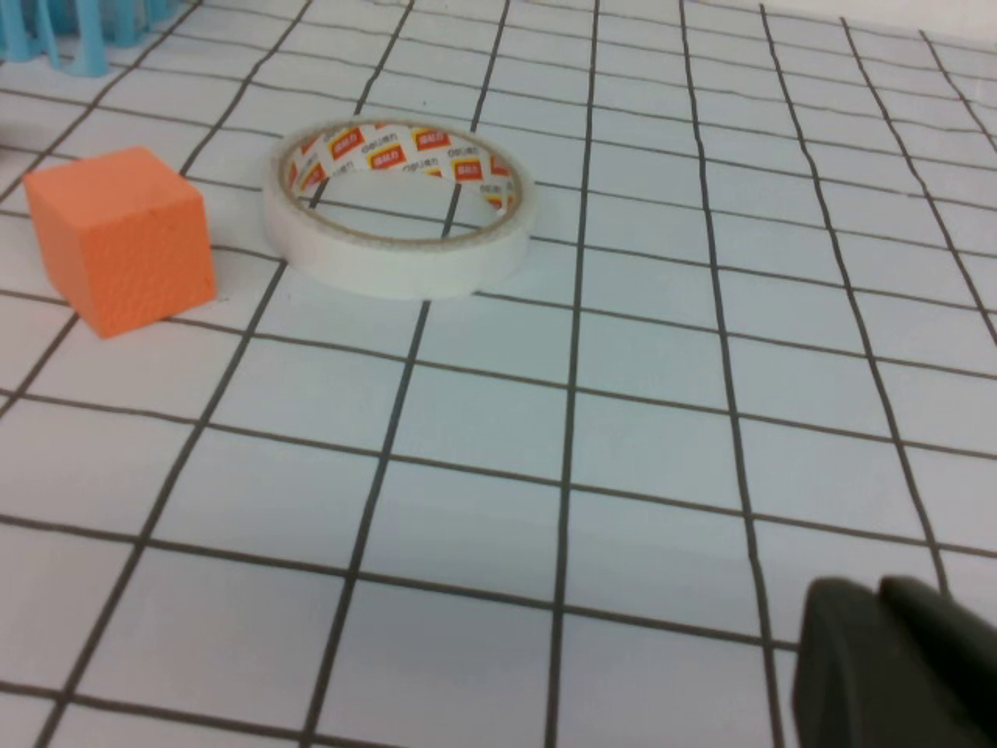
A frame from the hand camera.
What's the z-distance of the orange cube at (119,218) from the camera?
Around 256 millimeters.

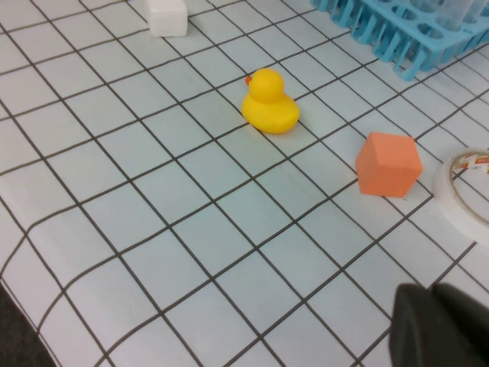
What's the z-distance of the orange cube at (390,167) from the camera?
Around 356 millimeters.

